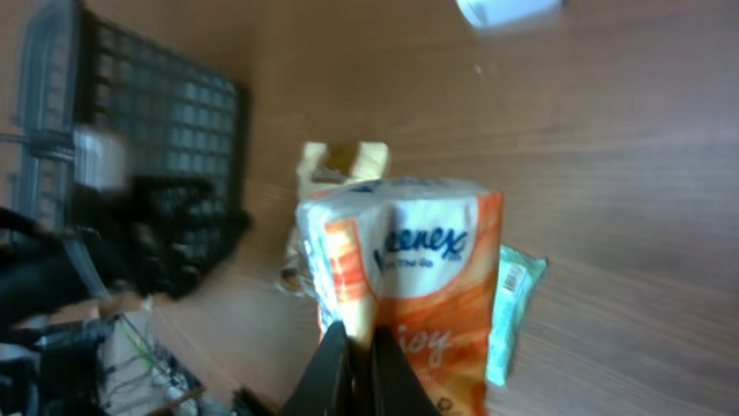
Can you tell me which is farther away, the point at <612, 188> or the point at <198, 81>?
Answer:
the point at <198, 81>
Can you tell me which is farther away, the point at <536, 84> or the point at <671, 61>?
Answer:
the point at <536, 84>
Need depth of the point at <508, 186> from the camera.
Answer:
38.3 cm
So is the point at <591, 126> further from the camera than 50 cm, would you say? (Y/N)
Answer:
N
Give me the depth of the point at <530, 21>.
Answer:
37.6 cm
